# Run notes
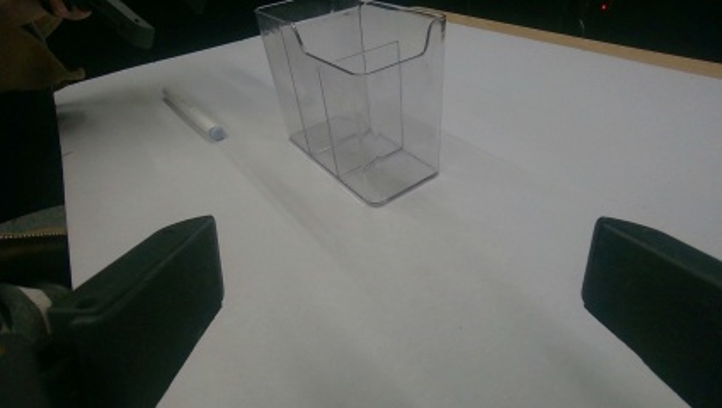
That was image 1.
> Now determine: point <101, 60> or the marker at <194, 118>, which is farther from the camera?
point <101, 60>
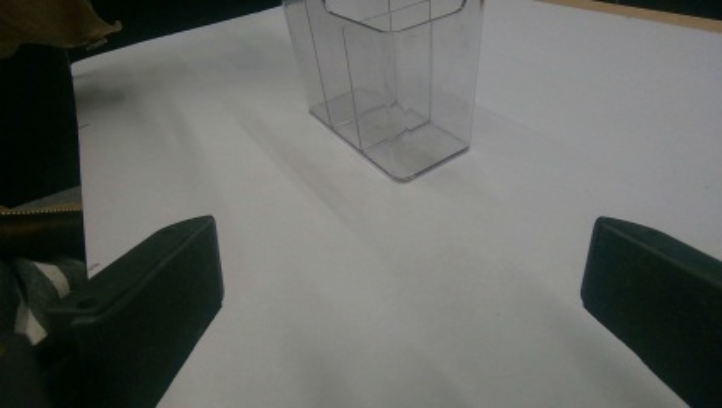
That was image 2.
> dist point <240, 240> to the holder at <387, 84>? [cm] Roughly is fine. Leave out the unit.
11
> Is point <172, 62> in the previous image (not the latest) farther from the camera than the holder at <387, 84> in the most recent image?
Yep
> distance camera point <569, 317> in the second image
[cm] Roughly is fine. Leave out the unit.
15
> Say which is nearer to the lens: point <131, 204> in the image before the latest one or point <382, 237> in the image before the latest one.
point <382, 237> in the image before the latest one
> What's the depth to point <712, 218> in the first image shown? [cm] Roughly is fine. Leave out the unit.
21
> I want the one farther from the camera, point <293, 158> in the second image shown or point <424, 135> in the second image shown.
point <293, 158> in the second image shown
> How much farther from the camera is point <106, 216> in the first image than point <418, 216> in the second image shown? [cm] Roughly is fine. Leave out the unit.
5
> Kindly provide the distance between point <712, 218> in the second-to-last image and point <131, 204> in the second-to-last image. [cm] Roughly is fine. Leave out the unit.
36
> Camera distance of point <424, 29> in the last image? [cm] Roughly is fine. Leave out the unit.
17
